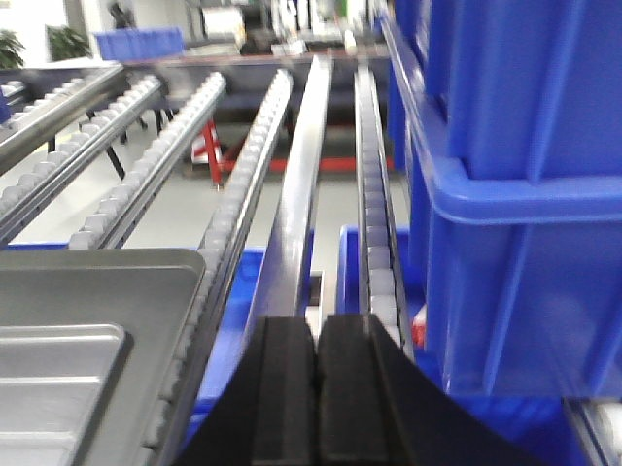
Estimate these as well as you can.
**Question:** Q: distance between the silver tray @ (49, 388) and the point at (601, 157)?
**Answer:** 15 inches

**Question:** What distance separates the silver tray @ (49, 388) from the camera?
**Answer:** 13 inches

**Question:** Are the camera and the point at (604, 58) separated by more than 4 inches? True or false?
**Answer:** true

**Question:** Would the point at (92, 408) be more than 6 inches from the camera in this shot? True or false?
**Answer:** true

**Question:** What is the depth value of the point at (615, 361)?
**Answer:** 11 inches

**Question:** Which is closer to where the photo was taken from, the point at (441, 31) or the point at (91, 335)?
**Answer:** the point at (441, 31)

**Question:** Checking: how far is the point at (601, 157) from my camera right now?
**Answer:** 9 inches

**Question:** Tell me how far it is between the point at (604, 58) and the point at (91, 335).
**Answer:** 15 inches

